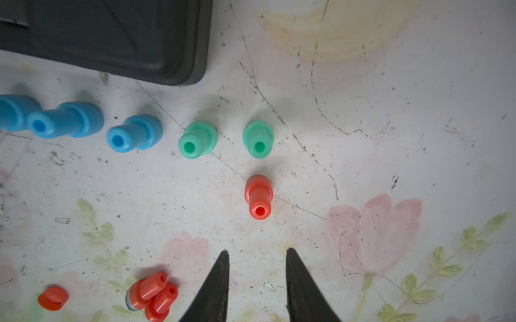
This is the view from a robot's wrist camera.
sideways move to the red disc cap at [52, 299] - 9.3 in left
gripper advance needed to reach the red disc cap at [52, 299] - 2.1 in
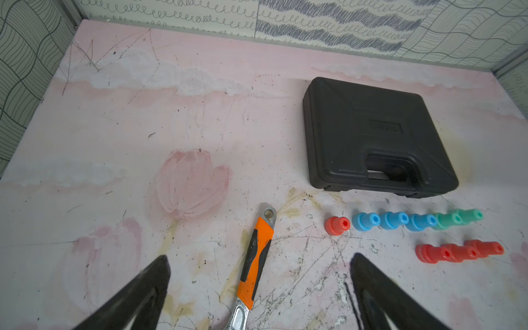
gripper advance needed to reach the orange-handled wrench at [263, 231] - 5.0 in
